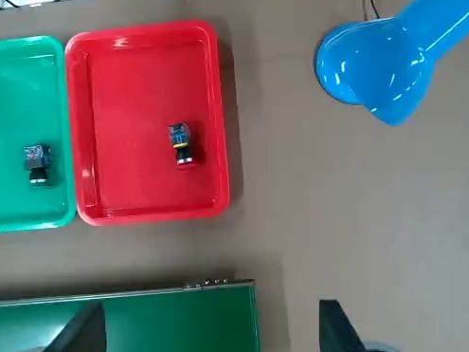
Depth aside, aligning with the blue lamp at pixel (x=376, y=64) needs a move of 135 millimeters right and 133 millimeters up.
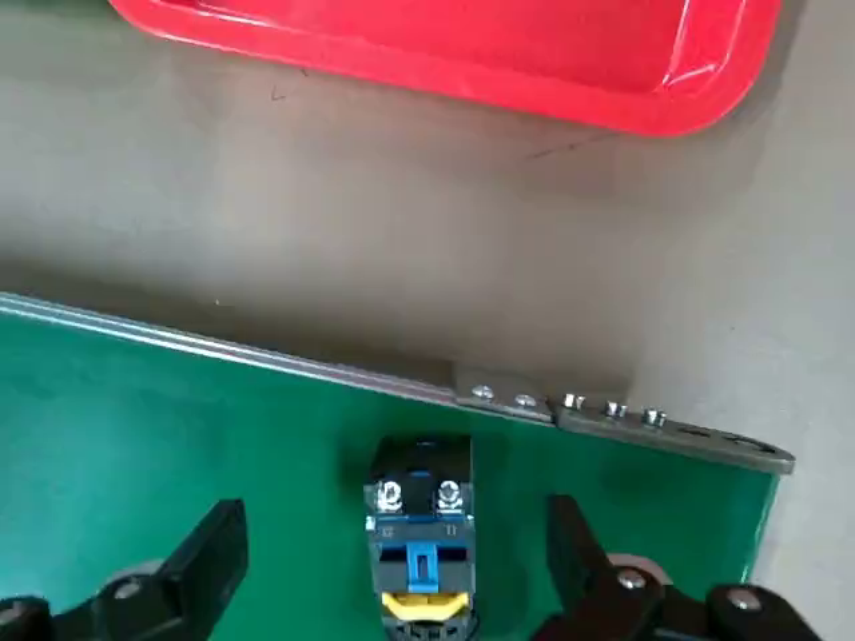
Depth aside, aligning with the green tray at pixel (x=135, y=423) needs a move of 95 millimeters left and 16 millimeters up.
